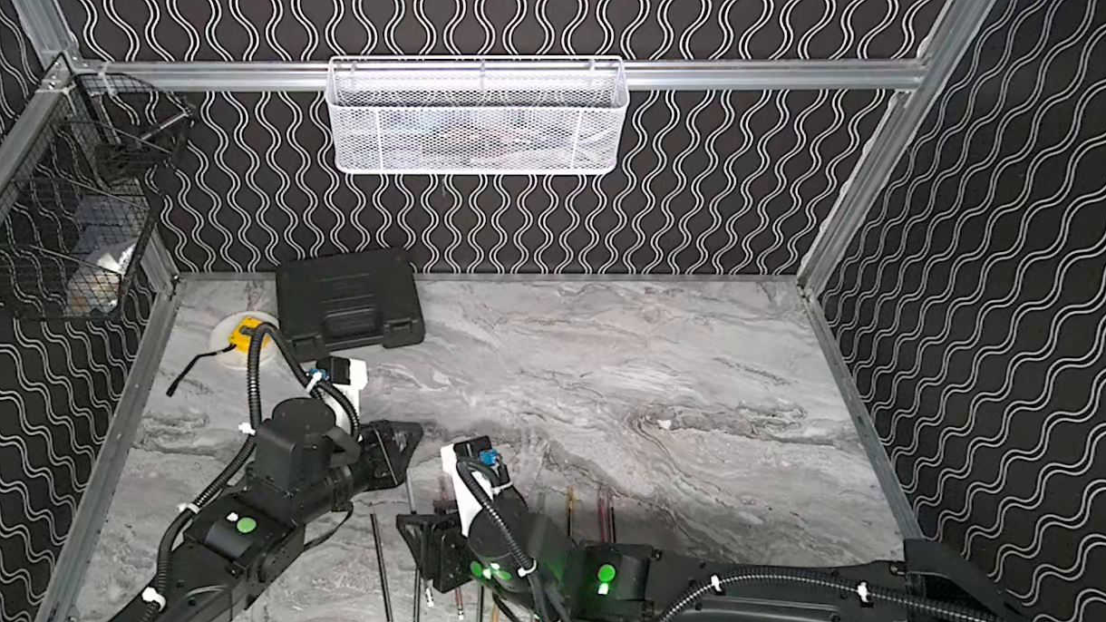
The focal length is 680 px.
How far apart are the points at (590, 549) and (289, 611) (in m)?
0.446
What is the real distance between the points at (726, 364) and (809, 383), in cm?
12.9
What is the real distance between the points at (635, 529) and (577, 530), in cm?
8.6
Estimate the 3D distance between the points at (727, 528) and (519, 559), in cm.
52.4
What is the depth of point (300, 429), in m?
0.587
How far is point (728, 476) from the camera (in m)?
0.987
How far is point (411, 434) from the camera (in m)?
0.778
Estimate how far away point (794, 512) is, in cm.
94.9
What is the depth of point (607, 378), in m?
1.096
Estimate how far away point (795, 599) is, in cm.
48.4
